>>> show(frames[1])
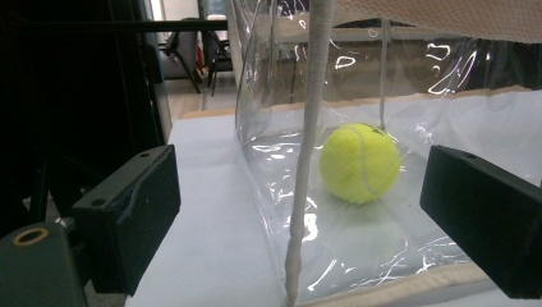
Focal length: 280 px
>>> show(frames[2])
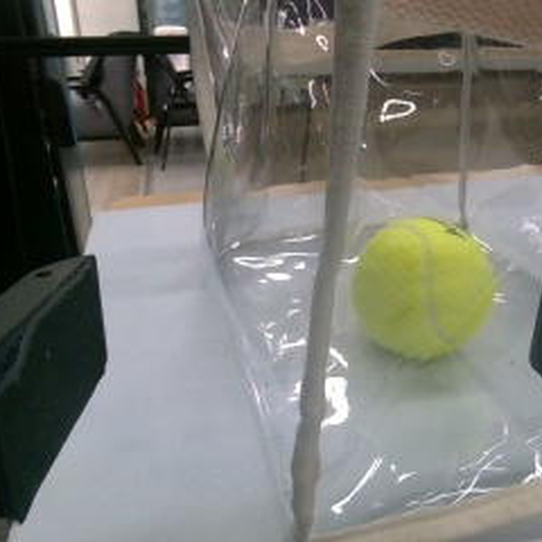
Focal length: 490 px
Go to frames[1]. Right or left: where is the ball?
right
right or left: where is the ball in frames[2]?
right
